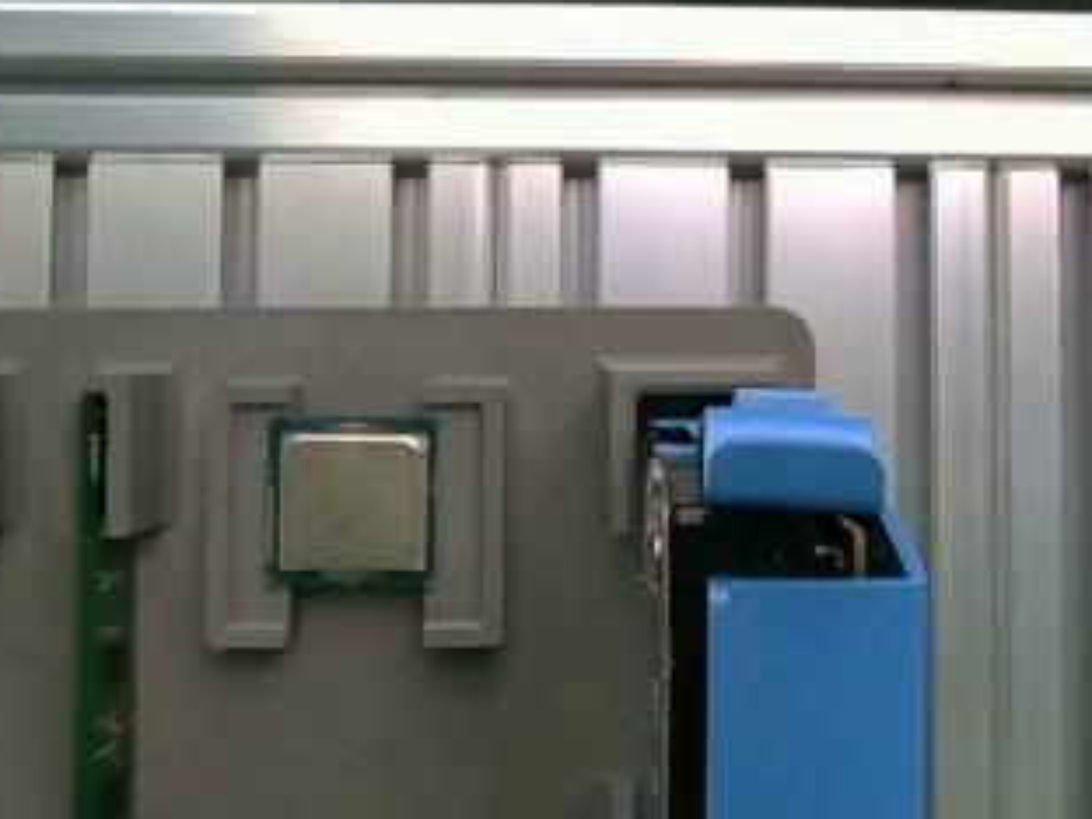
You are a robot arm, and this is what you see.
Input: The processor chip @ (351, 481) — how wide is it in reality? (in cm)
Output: 3.4
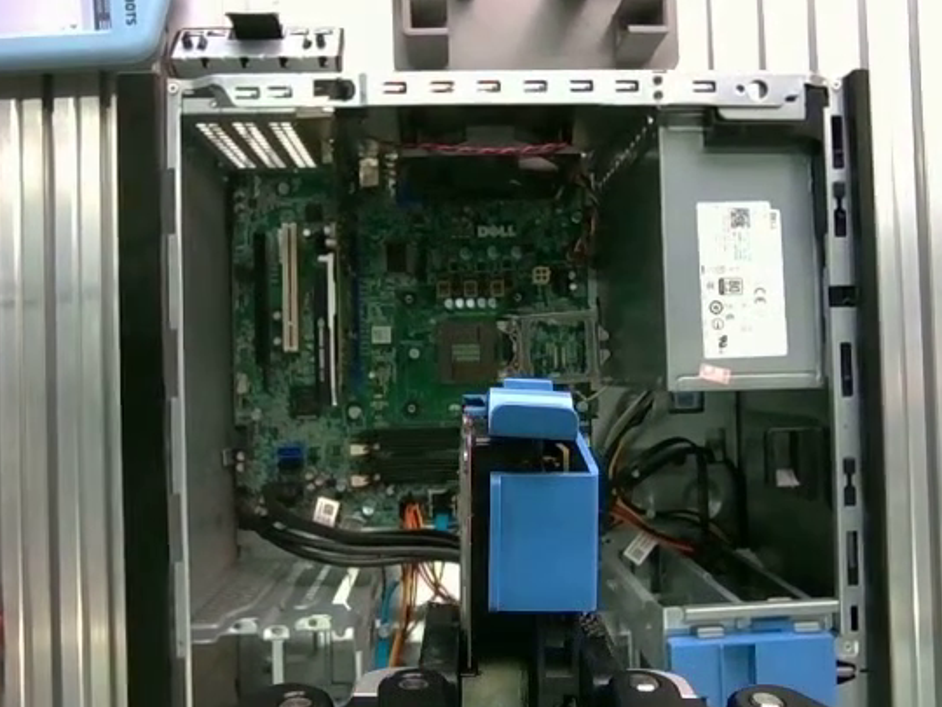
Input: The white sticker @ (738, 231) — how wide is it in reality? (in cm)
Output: 4.1
